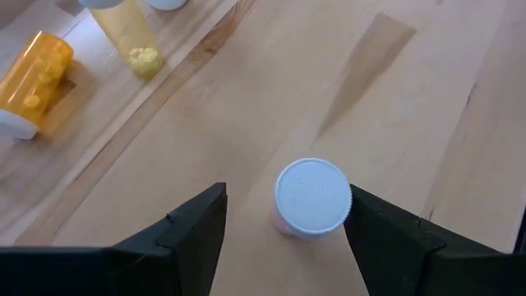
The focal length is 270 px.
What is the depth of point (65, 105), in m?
0.163
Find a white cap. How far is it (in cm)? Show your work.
Position in the image: (313, 193)
Edges: (280, 212), (346, 179)
Span in the image = sqrt((346 - 280)^2 + (212 - 179)^2) = 74 px
Actual span ≈ 2.5 cm
Depth = focal length * actual span / span in the image = 270 * 2.5 / 74 = 9.1 cm
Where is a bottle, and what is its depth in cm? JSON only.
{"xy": [117, 15], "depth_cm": 12.7}
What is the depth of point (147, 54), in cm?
15.9
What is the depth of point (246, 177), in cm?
15.3
